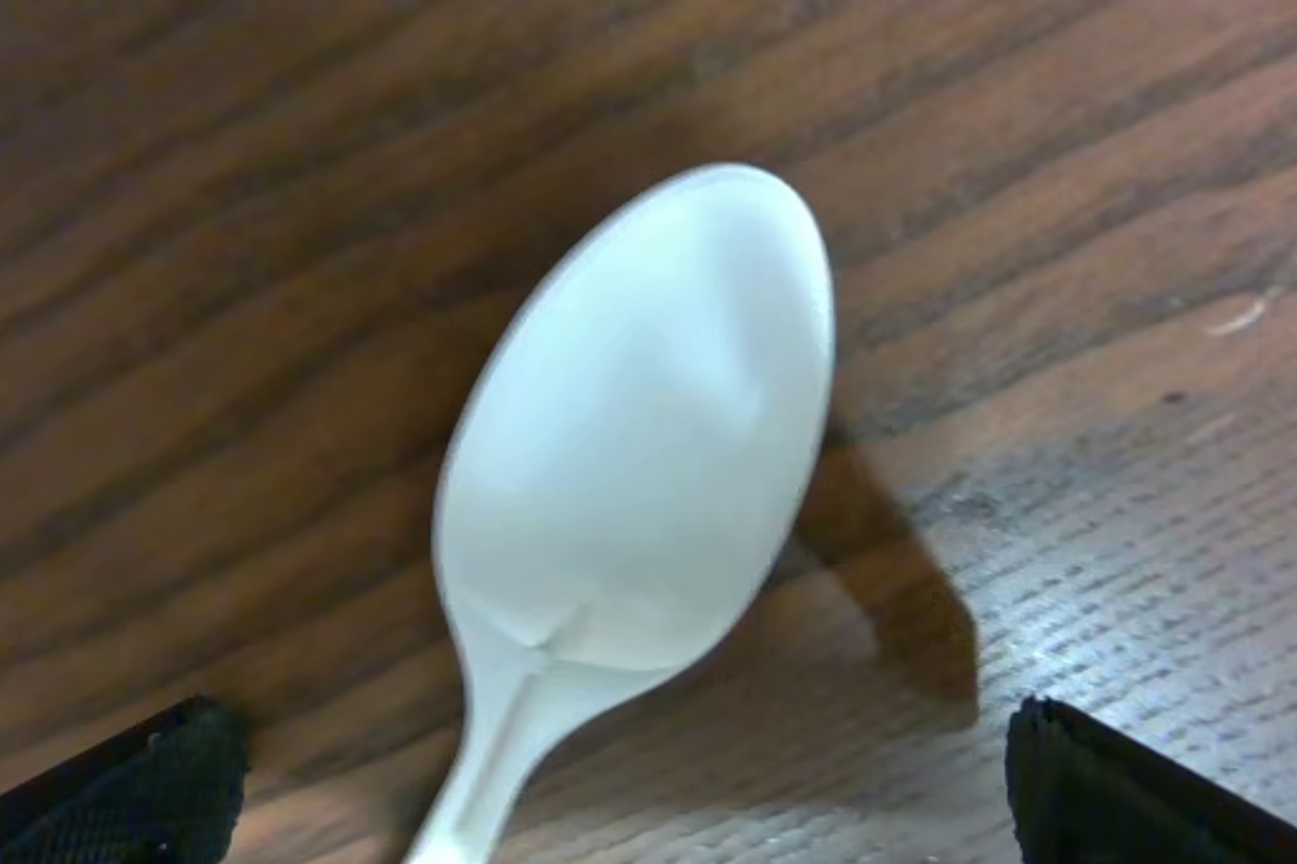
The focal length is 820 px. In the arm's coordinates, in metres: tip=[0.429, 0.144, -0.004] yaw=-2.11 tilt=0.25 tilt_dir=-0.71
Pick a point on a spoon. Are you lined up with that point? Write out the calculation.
Spoon: at (648, 429)
Going straight down, the gripper lands at: (606, 721)
Gap right in the image ≈ 0.005 m
Gap up in the image ≈ 0.037 m
Image right, in the arm's axes = (cos(yaw), sin(yaw)) = (cos(-2.11), sin(-2.11)) = (-0.513, -0.858)
Image up, in the arm's axes = (-sin(yaw), cos(yaw)) = (0.858, -0.513)
Move = gap right × image right + gap up × image up = 0.005 × (-0.513, -0.858) + 0.037 × (0.858, -0.513) = (0.029, -0.023) m
Goal = tip + move = (0.429, 0.144) + (0.029, -0.023) = (0.458, 0.121) m
Length of the move = √(0.029² + (-0.023)²) = 0.037 m
Lined up (within 0.02 m)? 0.037 ≥ 0.02, so no
